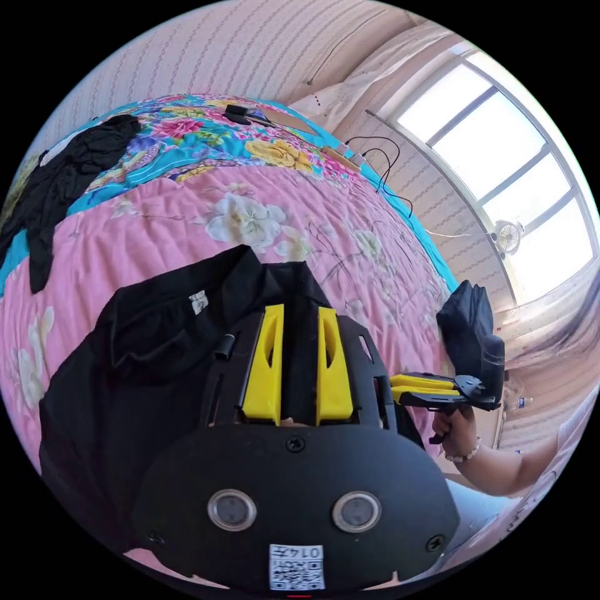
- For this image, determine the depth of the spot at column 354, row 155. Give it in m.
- 0.576 meters
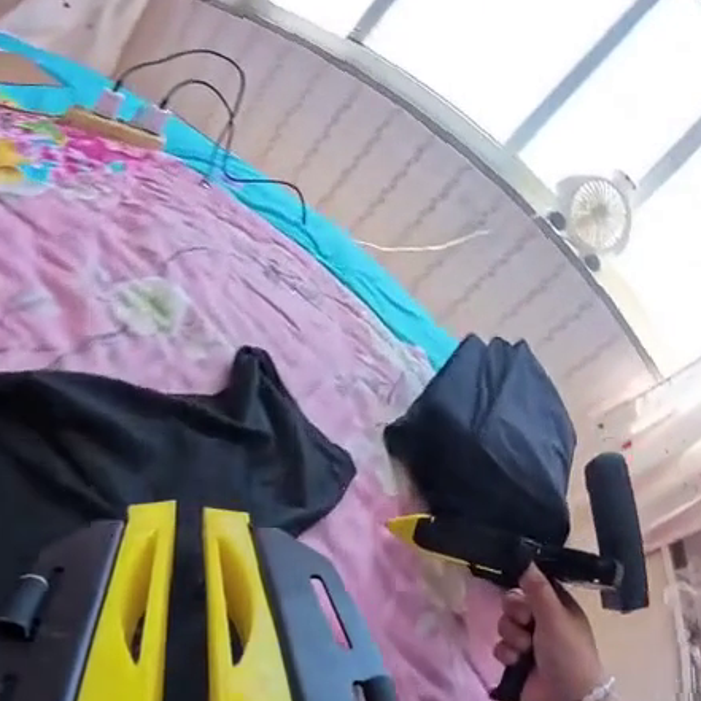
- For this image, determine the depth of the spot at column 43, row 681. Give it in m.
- 0.045 meters
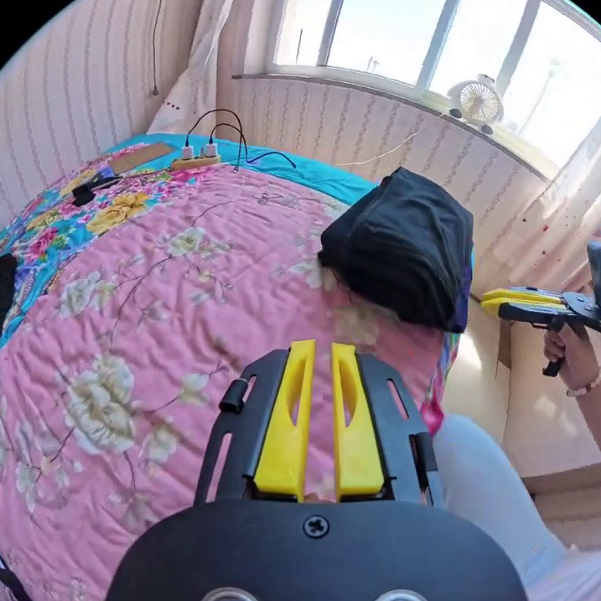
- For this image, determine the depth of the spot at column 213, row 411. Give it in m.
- 0.282 meters
